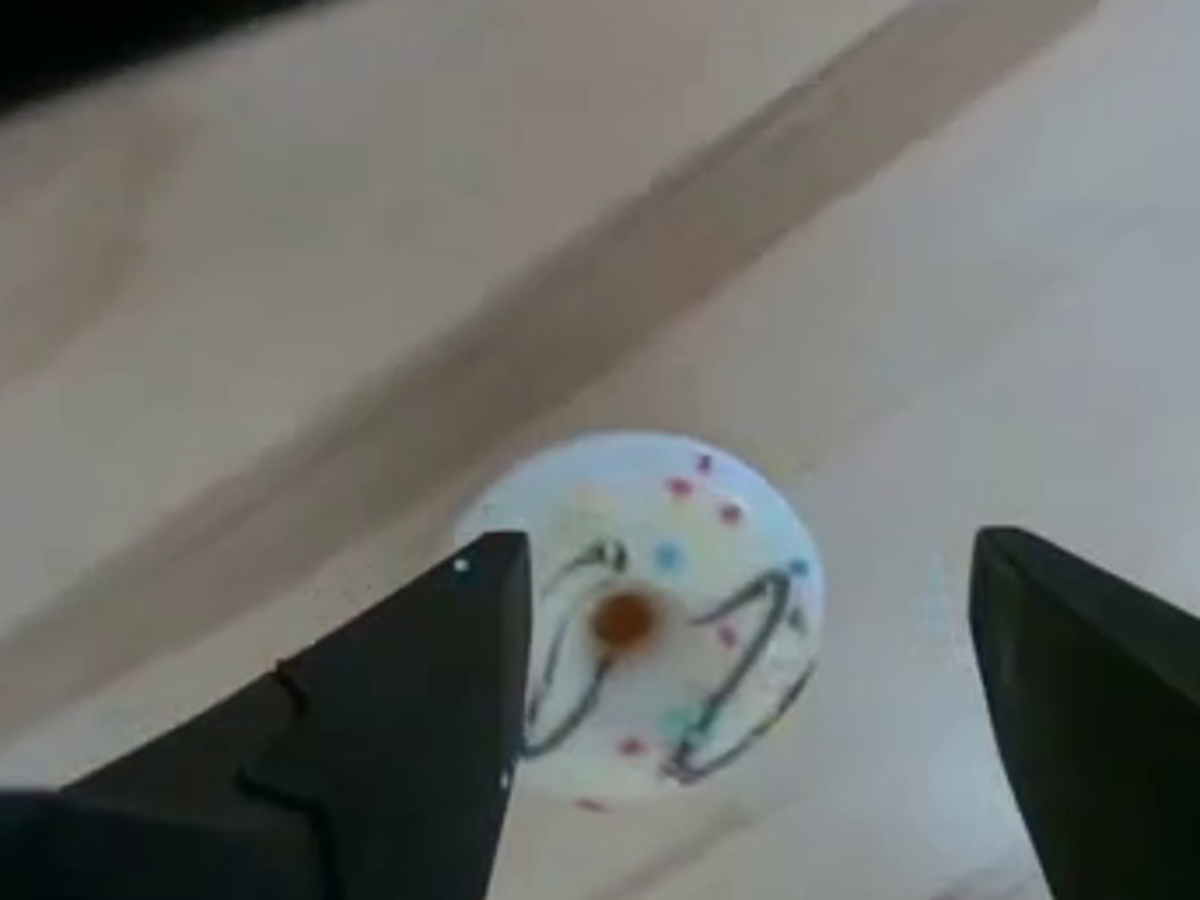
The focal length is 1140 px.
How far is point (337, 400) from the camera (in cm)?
13.6
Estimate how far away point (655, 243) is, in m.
0.135
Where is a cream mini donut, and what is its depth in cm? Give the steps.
Position in the image: (645, 663)
Edge pixels: (608, 436), (700, 781)
Span in the image = sqrt((700 - 608)^2 + (781 - 436)^2) = 357 px
Actual span ≈ 4.8 cm
Distance from the camera = focal length * actual span / span in the image = 1140 * 4.8 / 357 = 15.3 cm
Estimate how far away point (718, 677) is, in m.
0.148
